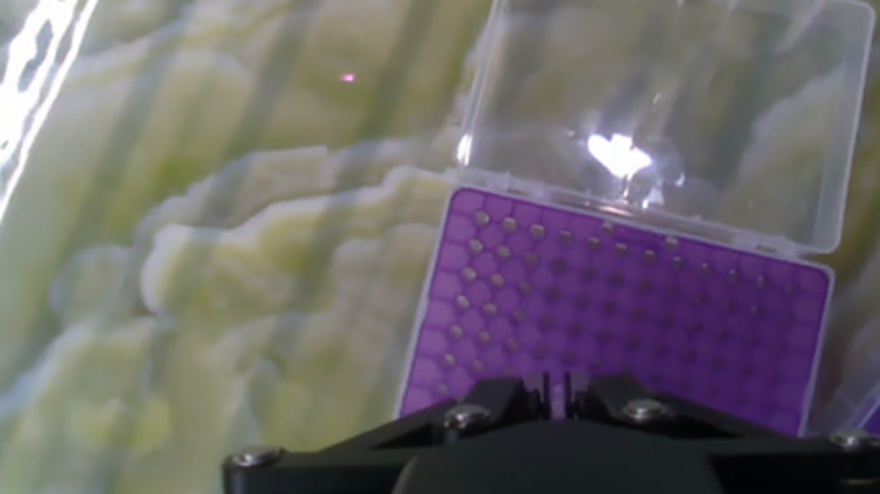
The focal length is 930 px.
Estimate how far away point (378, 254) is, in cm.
32.8
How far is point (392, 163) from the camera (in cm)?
32.9
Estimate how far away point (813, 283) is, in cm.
28.6
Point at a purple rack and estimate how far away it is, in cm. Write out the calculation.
Pixel: (569, 291)
Opposite edges: (424, 297), (813, 381)
Apparent size = √((813 - 424)² + (381 - 297)²) = 398 px
Real size ≈ 12.1 cm
Distance from the camera = focal length · real size / apparent size = 930 · 12.1 / 398 = 28.3 cm
